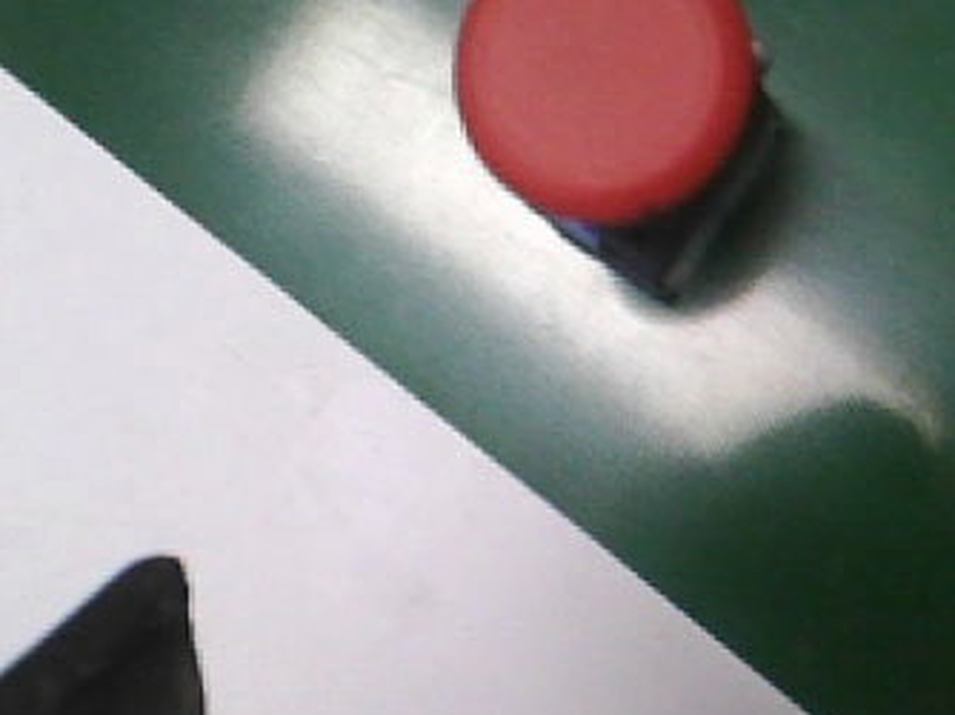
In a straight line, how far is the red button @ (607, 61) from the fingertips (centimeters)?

About 6.6 centimeters from the red button @ (607, 61).

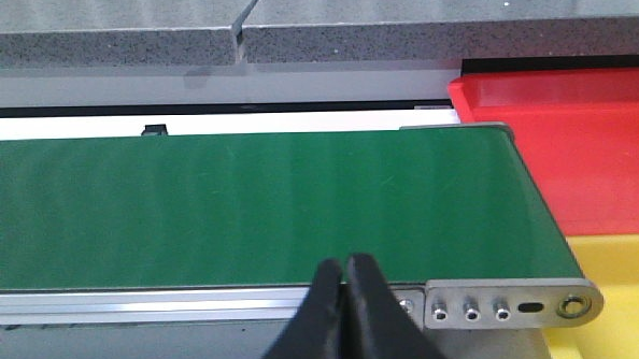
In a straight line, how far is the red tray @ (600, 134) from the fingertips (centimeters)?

About 45.0 centimeters from the red tray @ (600, 134).

